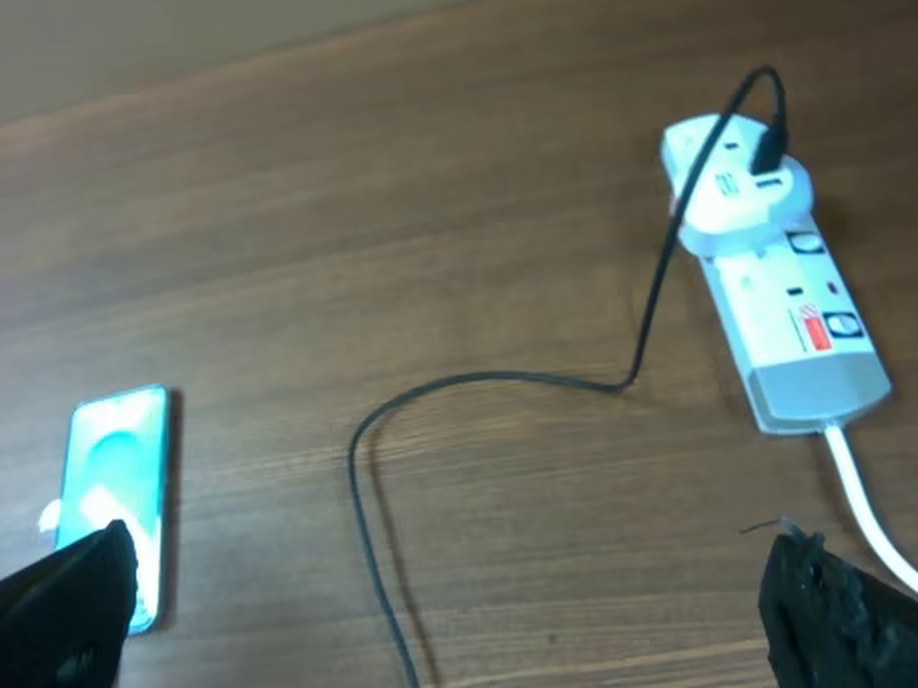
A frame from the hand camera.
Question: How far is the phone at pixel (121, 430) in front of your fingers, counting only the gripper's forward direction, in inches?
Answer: 10.7 in

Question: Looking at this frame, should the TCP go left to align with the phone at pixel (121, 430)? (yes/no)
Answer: Yes

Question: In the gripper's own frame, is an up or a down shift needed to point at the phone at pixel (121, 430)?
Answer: Down

